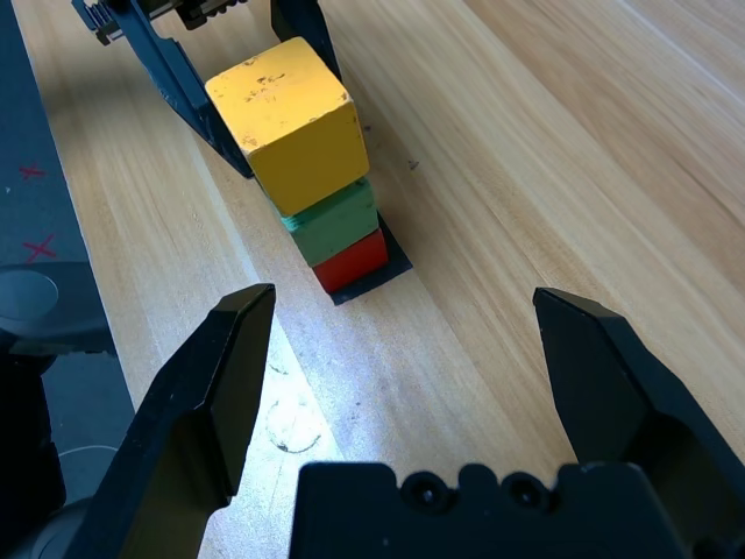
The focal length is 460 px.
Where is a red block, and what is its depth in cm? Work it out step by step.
Pixel: (348, 259)
Edges: (321, 282), (385, 244)
Size in the image = sqrt((385 - 321)^2 + (282 - 244)^2) = 74 px
True size ≈ 4.0 cm
Distance from the camera = focal length * true size / size in the image = 460 * 4.0 / 74 = 24.9 cm
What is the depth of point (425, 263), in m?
0.26
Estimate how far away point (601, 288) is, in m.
0.24
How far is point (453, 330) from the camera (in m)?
0.24
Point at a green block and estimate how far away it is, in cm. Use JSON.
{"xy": [336, 221], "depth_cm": 20.4}
